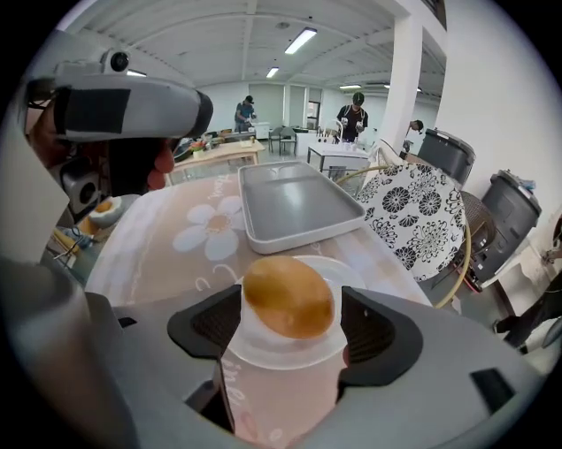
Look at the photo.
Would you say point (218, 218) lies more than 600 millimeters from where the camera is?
no
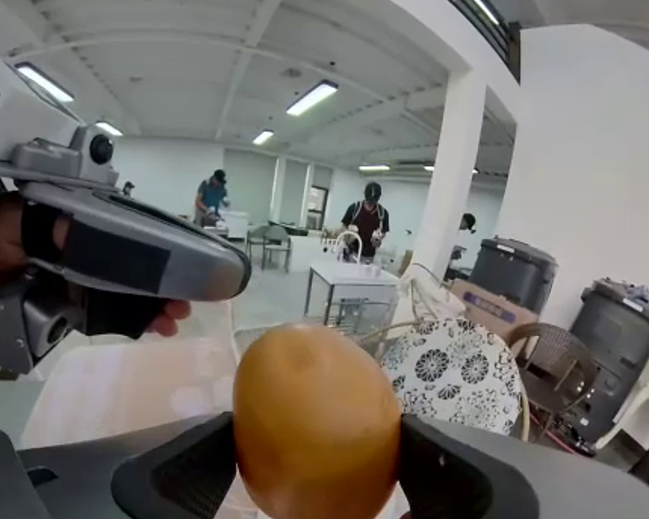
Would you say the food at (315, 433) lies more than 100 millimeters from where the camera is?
no
